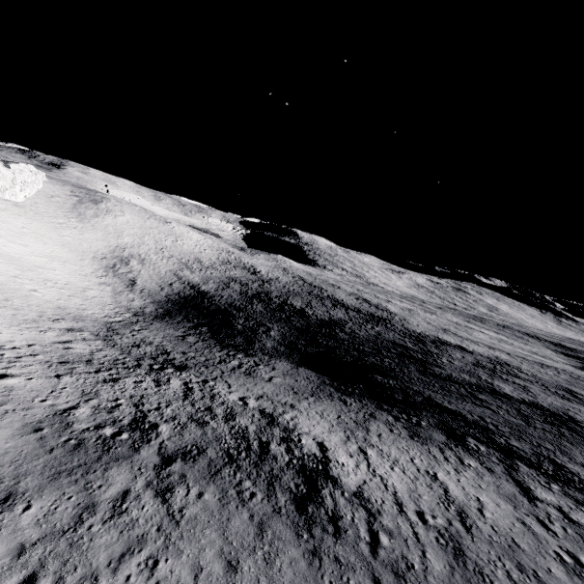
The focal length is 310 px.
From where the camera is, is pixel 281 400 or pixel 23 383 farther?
pixel 281 400

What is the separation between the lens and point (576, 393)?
46376 millimetres

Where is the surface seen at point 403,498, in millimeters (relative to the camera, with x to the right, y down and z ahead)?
(5509, 10272, 15343)

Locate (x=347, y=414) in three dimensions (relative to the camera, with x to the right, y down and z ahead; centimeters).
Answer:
(474, 1041, 2614)

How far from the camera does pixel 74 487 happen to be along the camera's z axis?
11081 mm

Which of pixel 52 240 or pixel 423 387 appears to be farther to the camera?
pixel 52 240

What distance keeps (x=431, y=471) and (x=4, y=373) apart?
26641 mm

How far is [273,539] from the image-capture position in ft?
36.1

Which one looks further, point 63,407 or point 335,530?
point 63,407

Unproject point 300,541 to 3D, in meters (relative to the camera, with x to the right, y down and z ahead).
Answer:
(0.32, 9.04, 11.19)

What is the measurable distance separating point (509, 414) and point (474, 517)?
22.2 m

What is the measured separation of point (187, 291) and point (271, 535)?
64.4 meters

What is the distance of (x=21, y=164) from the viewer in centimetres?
6556

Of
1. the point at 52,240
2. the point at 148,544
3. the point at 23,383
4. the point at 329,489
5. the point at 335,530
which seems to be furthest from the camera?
the point at 52,240

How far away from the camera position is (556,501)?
1800 cm

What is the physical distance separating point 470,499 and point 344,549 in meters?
9.41

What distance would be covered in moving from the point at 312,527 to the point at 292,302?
220ft

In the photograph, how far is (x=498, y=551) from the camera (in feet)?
42.6

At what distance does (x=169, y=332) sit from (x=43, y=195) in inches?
2337

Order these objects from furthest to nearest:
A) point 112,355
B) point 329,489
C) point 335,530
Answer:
point 112,355
point 329,489
point 335,530

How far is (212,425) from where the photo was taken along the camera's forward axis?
62.3 feet

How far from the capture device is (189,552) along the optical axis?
380 inches

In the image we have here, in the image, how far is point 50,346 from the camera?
26999mm
